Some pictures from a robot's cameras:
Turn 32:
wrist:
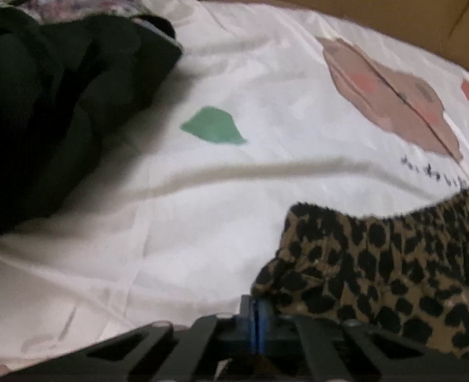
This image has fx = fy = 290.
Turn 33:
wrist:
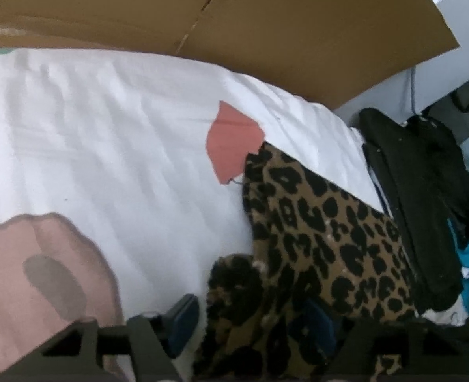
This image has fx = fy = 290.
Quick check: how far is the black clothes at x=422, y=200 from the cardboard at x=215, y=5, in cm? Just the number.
36.0
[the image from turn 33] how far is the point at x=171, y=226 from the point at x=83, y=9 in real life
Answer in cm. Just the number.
20.5
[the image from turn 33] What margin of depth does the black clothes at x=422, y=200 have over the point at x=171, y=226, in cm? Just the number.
19.2
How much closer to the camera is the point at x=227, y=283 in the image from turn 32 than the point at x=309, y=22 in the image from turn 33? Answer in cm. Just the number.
7.2
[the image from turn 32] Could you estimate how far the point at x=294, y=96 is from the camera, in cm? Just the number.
27.0
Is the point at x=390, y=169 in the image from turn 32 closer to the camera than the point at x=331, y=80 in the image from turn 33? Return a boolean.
true
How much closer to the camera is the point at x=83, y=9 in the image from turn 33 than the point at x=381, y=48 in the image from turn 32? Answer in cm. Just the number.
18.6
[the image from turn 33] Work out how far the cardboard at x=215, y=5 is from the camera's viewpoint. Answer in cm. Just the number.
21.7
